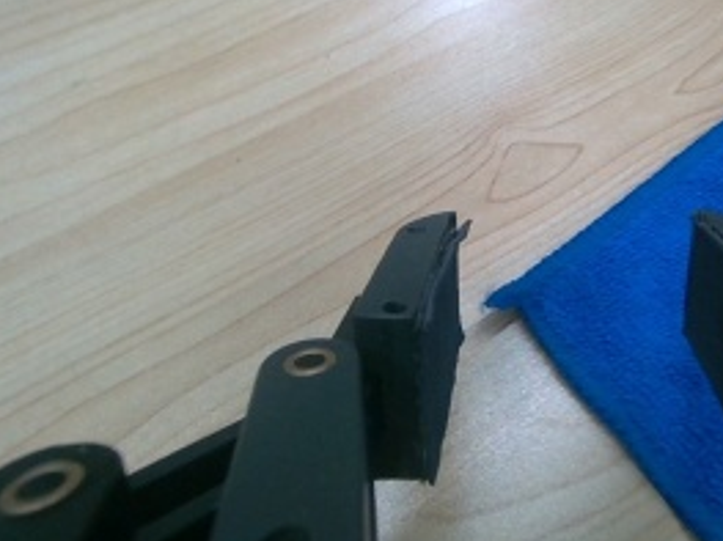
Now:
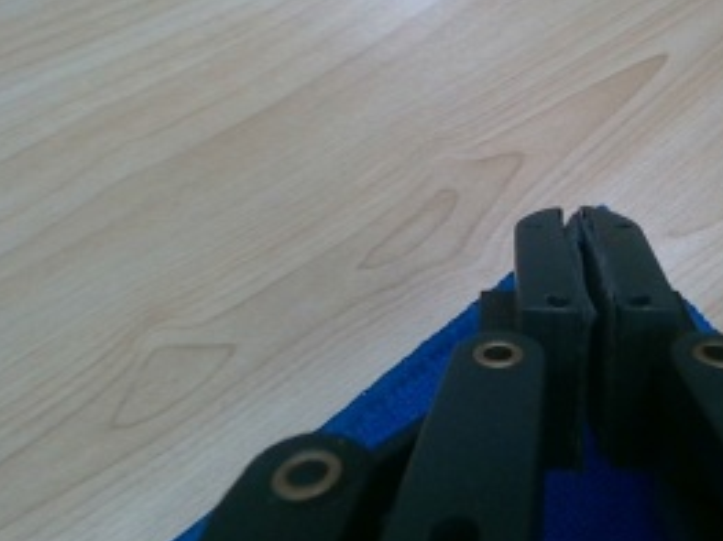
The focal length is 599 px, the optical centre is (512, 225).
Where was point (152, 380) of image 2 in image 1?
[514, 167]
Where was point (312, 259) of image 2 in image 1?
[632, 84]
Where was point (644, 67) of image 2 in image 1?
out of view
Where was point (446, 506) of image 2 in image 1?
on the gripper
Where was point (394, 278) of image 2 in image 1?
[711, 102]
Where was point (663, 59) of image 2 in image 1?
out of view
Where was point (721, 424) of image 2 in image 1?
on the gripper
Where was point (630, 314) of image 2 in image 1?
on the gripper
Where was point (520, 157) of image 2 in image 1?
out of view
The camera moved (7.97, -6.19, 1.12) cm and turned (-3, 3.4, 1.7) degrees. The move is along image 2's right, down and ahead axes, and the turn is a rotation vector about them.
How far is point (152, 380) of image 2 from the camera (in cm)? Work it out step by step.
Same point in image 1: (514, 167)
Lens distortion: small
Without the rotation = (514, 167) rotated by (3, -3.4, -1.7) degrees = (476, 136)
Disparity in x = 476 - 152 = 324 px
Pixels from centre = 476 - 512 = -36 px
Depth = (focal length * move right - pixels from centre * move ahead) / disparity = (599 * 7.97 - (-36) * 1.12) / 324 = (4774.03 - (-40.32)) / 324 = 4814.35 / 324 = 14.9 cm
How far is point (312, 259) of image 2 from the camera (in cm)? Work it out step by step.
Same point in image 1: (632, 84)
Lens distortion: small
Without the rotation = (632, 84) rotated by (3, -3.4, -1.7) degrees = (592, 49)
Disparity in x = 592 - 312 = 280 px
Pixels from centre = 592 - 512 = 80 px
Depth = (focal length * move right - pixels from centre * move ahead) / disparity = (599 * 7.97 - 80 * 1.12) / 280 = (4774.03 - 89.6) / 280 = 4684.43 / 280 = 16.7 cm
